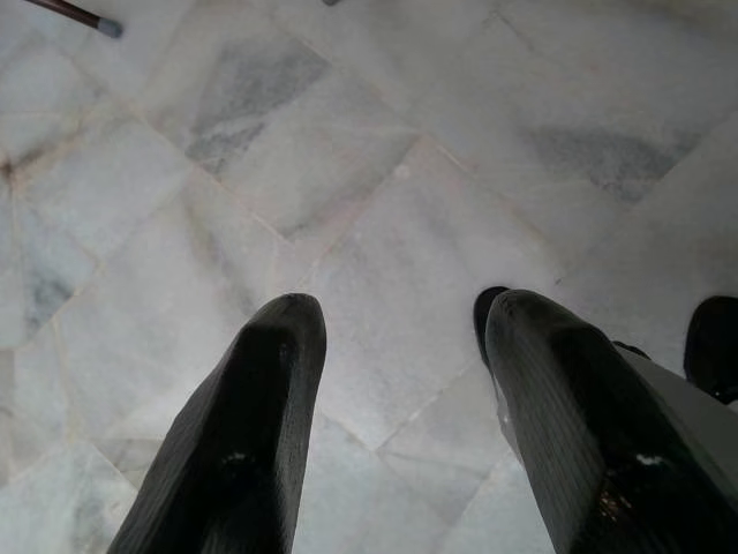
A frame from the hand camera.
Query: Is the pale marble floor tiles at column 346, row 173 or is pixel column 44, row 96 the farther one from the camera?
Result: pixel column 44, row 96
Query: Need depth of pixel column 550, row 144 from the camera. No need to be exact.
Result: ~0.65 metres
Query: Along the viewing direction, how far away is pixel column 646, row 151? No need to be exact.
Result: ~0.63 metres
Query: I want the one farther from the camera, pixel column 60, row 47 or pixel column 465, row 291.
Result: pixel column 60, row 47
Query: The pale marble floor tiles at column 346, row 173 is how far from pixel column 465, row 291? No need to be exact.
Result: ~0.25 metres
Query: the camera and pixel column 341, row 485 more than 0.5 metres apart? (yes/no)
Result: yes
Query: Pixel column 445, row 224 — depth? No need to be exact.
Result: ~0.67 metres
